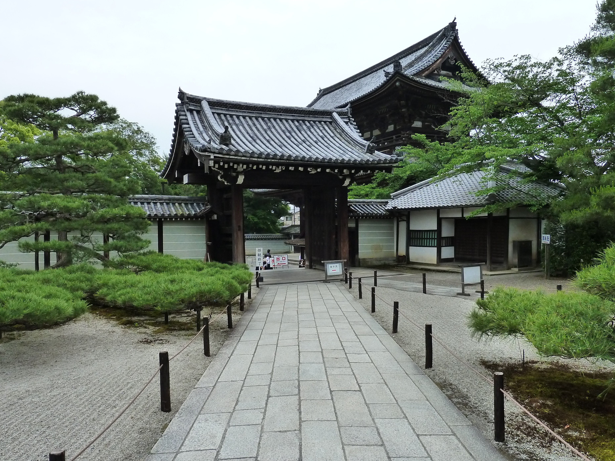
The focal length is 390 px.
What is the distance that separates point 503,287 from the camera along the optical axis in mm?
5064

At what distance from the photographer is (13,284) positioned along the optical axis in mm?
5857

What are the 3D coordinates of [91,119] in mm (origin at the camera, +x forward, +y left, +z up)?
(9569, 5318, 2721)

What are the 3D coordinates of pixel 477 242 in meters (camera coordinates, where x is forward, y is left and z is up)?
(17.26, -7.50, -0.52)

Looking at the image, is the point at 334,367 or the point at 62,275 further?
the point at 62,275

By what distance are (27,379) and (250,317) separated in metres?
3.95

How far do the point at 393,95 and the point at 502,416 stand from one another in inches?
782

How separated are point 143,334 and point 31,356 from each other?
1.71 meters

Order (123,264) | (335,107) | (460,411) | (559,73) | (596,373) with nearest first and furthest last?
1. (460,411)
2. (596,373)
3. (123,264)
4. (559,73)
5. (335,107)

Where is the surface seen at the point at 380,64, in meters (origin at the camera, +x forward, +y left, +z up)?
(27.61, -5.14, 11.68)

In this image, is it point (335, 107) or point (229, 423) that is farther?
point (335, 107)

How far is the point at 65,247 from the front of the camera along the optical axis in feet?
26.2

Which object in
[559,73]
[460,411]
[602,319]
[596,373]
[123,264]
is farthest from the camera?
[559,73]

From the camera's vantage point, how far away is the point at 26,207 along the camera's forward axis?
24.9 ft

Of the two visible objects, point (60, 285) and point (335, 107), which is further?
point (335, 107)

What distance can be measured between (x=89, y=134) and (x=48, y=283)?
4.81m

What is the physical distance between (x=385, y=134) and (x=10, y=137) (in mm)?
20097

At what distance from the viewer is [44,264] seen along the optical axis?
11.8m

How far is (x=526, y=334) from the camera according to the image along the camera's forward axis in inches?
132

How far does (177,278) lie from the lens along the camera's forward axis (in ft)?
22.5

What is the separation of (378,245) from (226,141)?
10.2 meters

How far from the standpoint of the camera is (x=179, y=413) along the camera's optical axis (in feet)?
12.3

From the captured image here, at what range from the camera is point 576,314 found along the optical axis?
130 inches
